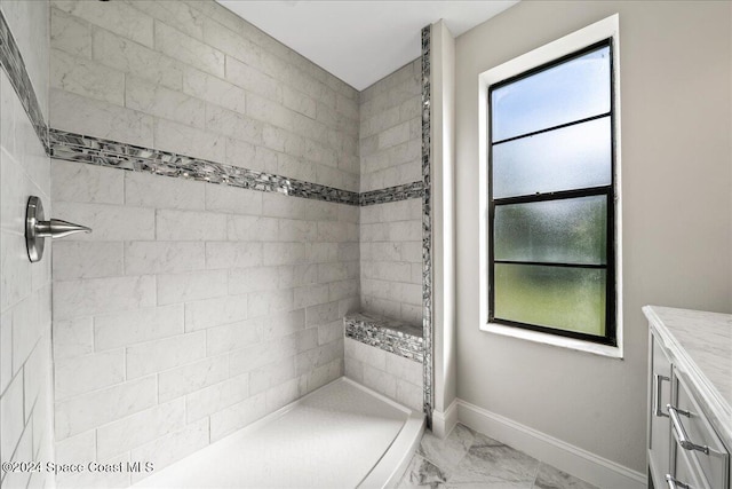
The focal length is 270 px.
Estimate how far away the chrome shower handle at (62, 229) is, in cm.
67.3
